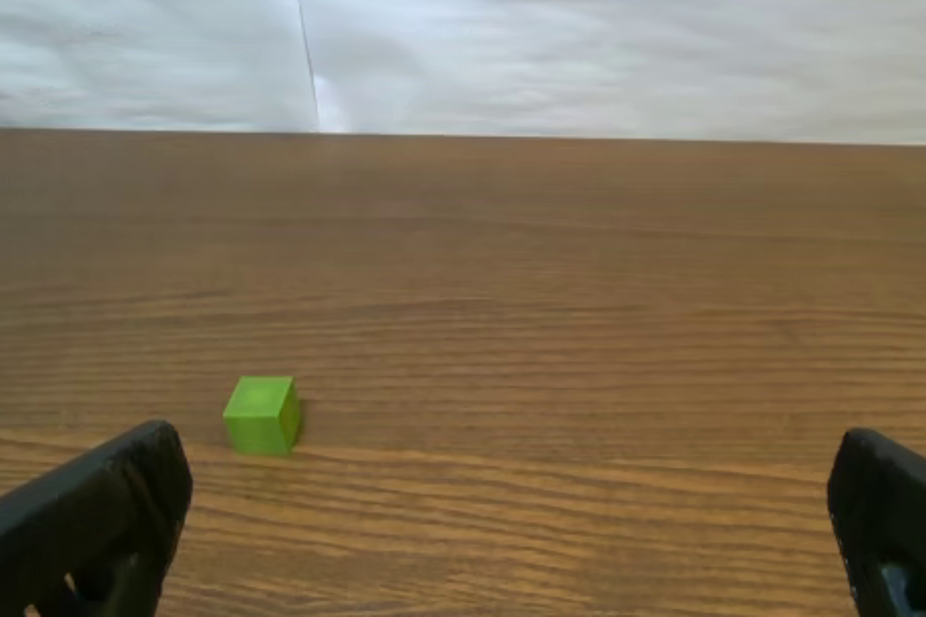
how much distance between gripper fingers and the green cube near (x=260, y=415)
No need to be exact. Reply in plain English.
The fingertips are 240 mm from the green cube near (x=260, y=415).
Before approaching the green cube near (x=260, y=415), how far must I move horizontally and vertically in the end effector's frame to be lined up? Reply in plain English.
To center the green cube near (x=260, y=415) on the tool axis, the gripper moves 118 mm left and 134 mm down.
